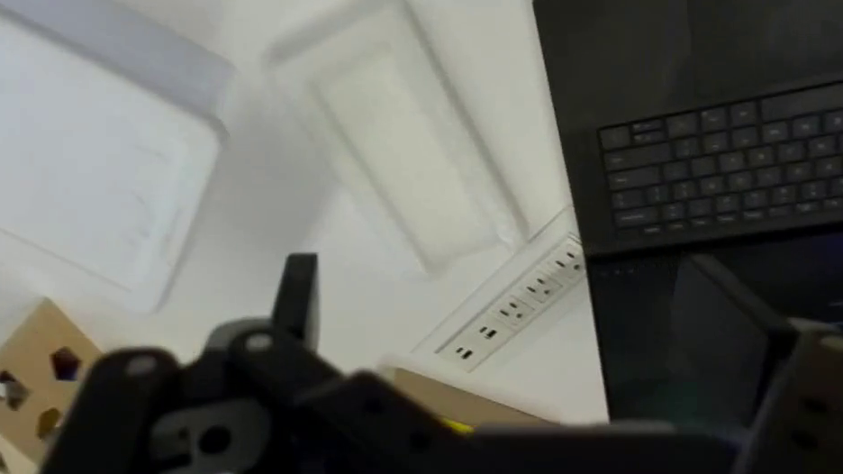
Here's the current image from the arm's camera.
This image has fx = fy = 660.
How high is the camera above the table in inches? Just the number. 18.4
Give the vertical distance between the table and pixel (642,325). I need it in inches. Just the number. 1.2
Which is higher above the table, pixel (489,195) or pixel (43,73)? pixel (43,73)
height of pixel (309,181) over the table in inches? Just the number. 0.0
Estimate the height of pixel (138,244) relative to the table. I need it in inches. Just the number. 5.2
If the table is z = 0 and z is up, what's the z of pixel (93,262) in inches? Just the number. 5.2
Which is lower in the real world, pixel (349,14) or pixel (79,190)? pixel (349,14)
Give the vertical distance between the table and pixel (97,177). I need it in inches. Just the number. 5.2
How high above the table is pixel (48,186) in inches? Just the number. 5.2
